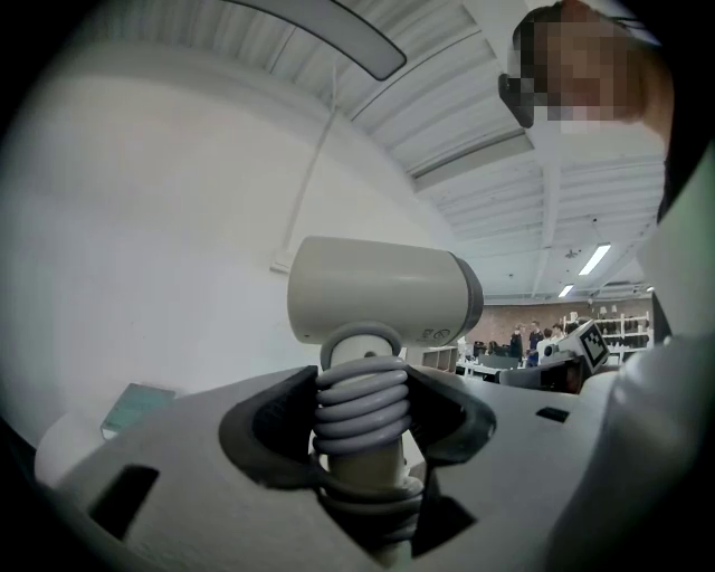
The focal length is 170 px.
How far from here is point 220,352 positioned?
1.656 feet

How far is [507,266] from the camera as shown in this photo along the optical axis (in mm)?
3071

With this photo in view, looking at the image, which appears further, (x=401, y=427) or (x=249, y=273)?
(x=249, y=273)

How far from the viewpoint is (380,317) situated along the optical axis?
101mm

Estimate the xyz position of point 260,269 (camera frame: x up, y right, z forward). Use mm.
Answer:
(63, -399, 635)

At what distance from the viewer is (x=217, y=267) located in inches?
20.60

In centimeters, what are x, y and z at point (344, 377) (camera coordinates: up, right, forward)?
(-5.0, -0.7, 8.5)

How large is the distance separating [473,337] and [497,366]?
122.31 inches

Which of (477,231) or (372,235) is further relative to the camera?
(477,231)

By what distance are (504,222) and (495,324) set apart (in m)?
4.821

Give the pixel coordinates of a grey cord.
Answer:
[358,409]

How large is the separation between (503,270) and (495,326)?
2840 mm

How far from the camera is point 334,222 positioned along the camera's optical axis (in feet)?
2.925

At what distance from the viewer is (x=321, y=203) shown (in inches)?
33.07

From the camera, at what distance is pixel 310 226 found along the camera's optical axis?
793 mm

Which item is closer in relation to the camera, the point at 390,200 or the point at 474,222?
the point at 390,200

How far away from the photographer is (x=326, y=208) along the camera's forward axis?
2.830 feet

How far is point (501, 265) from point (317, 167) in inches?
162.14
